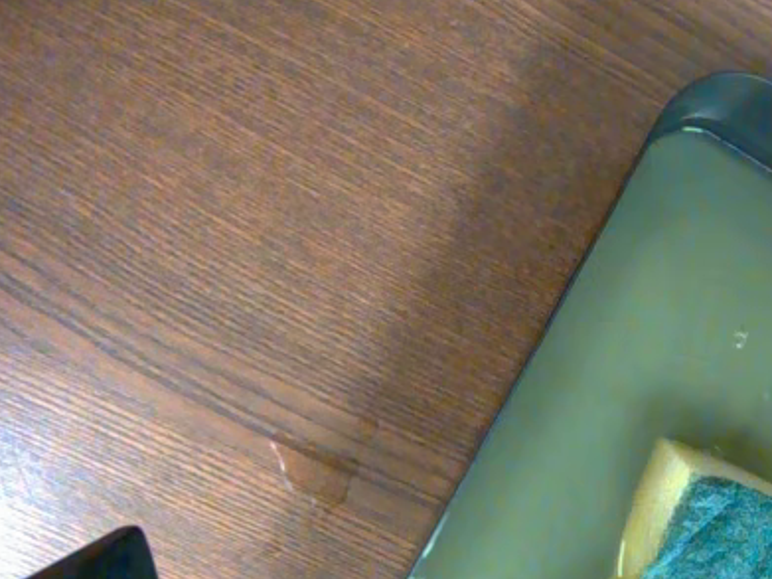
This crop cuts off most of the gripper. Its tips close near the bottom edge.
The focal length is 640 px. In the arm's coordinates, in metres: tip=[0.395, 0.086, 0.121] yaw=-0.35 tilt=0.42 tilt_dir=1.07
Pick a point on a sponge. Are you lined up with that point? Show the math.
Sponge: at (713, 518)
Spot straight below the gripper: (448, 412)
Error right in the picture ≈ 0.084 m
Error up in the picture ≈ -0.030 m
Picture right, in the arm's axes = (cos(yaw), sin(yaw)) = (cos(-0.35), sin(-0.35)) = (0.939, -0.343)
Picture up, in the arm's axes = (-sin(yaw), cos(yaw)) = (0.343, 0.939)
Move = error right × picture right + error up × picture up = 0.084 × (0.939, -0.343) + (-0.030) × (0.343, 0.939) = (0.069, -0.057) m
Target = tip + move = (0.395, 0.086) + (0.069, -0.057) = (0.464, 0.029) m
Length of the move = √(0.069² + (-0.057)²) = 0.089 m
Lined up (within 0.02 m)? 0.089 ≥ 0.02, so no
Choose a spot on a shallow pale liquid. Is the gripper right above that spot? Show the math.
Shallow pale liquid: at (753, 338)
Spot straight below the gripper: (448, 412)
Error right in the picture ≈ 0.109 m
Error up in the picture ≈ 0.027 m
Picture right, in the arm's axes = (cos(yaw), sin(yaw)) = (cos(-0.35), sin(-0.35)) = (0.939, -0.343)
Picture up, in the arm's axes = (-sin(yaw), cos(yaw)) = (0.343, 0.939)
Move = error right × picture right + error up × picture up = 0.109 × (0.939, -0.343) + 0.027 × (0.343, 0.939) = (0.112, -0.012) m
Target = tip + move = (0.395, 0.086) + (0.112, -0.012) = (0.507, 0.074) m
Length of the move = √(0.112² + (-0.012)²) = 0.113 m
Lined up (within 0.02 m)? 0.113 ≥ 0.02, so no
